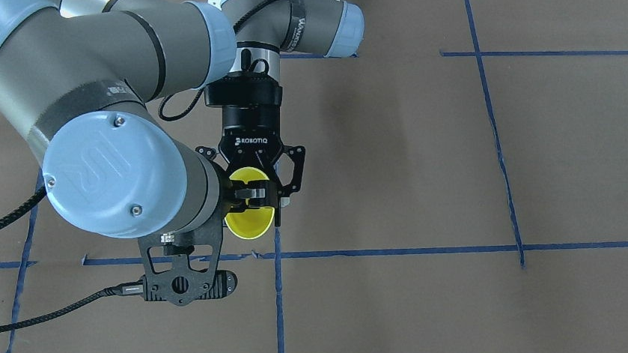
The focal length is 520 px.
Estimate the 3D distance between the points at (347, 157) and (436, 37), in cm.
32.8
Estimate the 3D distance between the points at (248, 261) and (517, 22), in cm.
73.4
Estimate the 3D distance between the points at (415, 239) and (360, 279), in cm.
11.6
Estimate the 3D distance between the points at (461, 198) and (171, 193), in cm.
65.8
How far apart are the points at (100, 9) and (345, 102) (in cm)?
56.8
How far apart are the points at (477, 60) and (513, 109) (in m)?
0.126
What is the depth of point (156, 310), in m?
0.788
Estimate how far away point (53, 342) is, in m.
0.763
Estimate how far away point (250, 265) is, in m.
0.824
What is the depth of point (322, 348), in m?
0.779
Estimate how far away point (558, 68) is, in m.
1.015
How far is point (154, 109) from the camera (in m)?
0.933
